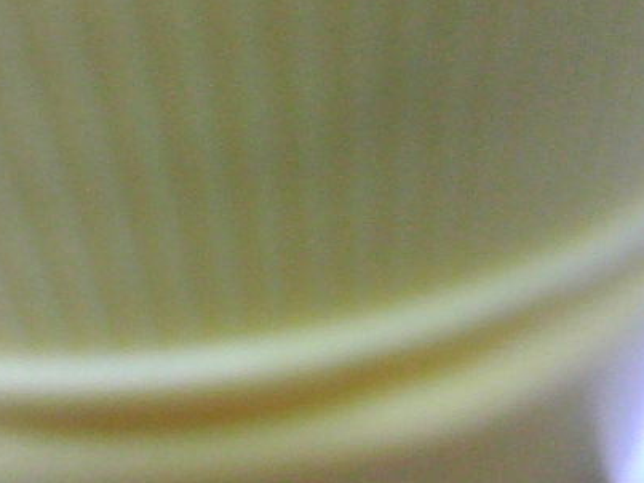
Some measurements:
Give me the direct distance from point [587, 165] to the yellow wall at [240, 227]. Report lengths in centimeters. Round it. 8 cm
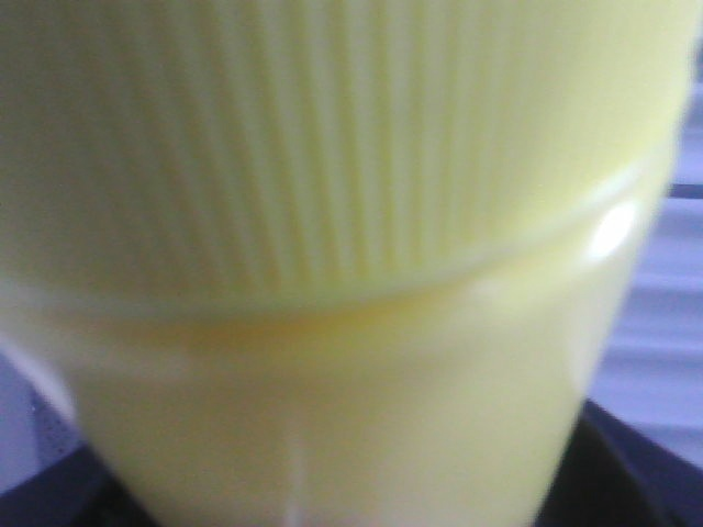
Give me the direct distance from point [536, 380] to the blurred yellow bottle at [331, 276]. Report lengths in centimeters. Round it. 3 cm
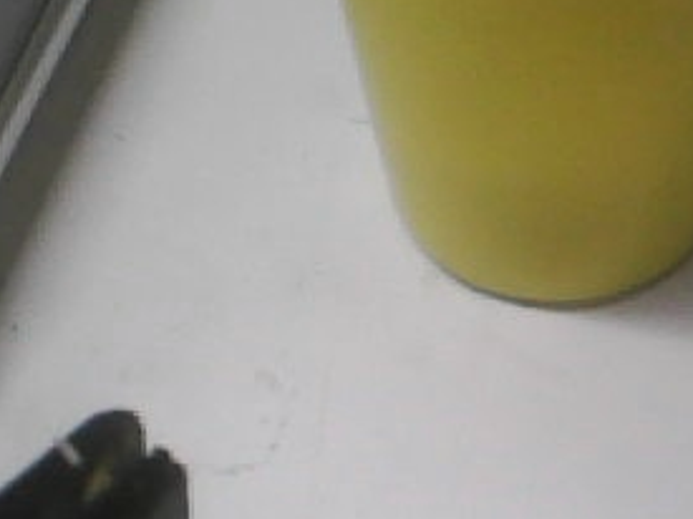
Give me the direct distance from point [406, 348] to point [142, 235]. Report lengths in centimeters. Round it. 5 cm
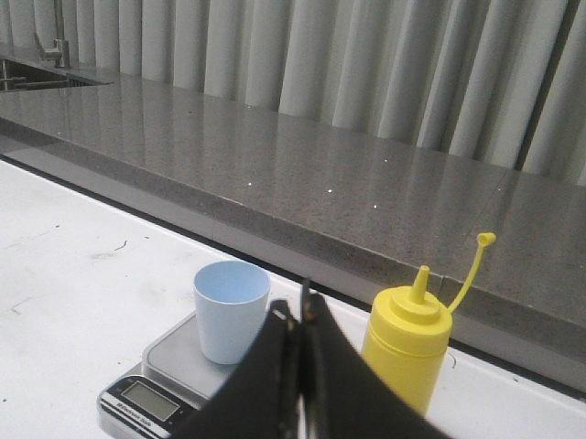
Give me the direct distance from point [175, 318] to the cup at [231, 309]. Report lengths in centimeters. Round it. 19 cm
